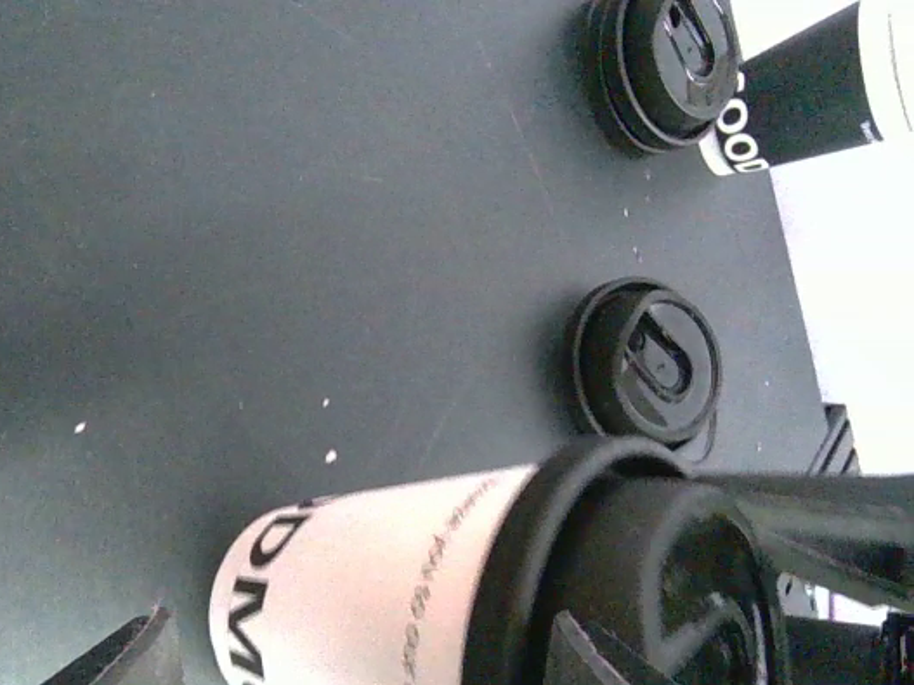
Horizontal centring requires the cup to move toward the left.
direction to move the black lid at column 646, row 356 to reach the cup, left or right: right
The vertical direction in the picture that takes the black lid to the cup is up.
